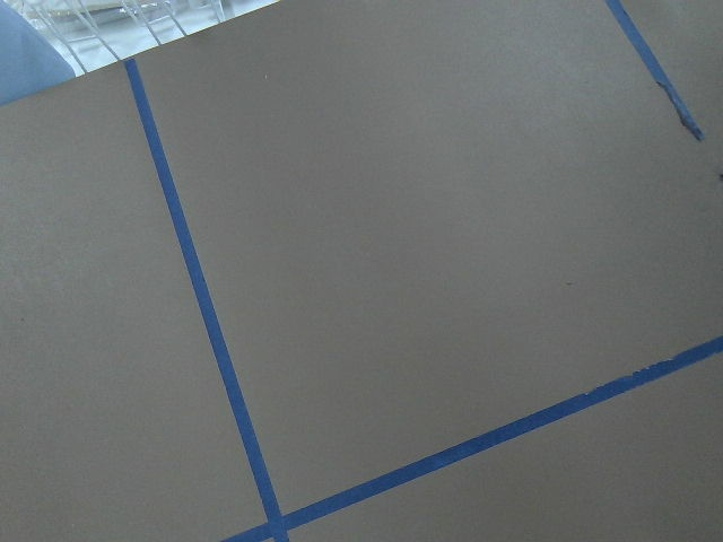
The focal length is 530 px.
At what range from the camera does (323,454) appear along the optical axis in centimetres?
37.4

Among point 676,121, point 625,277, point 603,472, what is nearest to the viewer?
point 603,472

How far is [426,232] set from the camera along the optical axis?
0.406 m

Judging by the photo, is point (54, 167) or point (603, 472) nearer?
point (603, 472)

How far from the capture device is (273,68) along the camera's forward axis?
1.466ft

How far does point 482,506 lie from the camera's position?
360 millimetres

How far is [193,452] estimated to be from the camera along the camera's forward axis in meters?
0.379

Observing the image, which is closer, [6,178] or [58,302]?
[58,302]

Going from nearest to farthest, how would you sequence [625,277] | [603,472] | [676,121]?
[603,472], [625,277], [676,121]

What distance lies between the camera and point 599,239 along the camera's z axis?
0.397 metres

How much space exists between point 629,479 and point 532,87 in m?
0.304

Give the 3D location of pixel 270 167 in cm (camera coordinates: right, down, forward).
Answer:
(-7.4, -8.6, 42.6)

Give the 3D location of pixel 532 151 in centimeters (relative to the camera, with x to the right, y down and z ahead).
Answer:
(13.5, -9.7, 41.6)

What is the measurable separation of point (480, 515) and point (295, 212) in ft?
0.849

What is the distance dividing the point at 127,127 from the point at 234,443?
0.902 feet

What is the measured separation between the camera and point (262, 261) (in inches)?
16.08

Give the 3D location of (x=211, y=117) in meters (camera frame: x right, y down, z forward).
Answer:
(-0.126, -0.131, 0.440)

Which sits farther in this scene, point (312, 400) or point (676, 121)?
point (676, 121)

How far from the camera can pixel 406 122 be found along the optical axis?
0.429 metres

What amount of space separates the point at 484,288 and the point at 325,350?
12.7 centimetres

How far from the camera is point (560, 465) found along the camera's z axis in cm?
36.3

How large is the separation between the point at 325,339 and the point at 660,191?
28.0cm

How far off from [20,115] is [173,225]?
0.578 feet
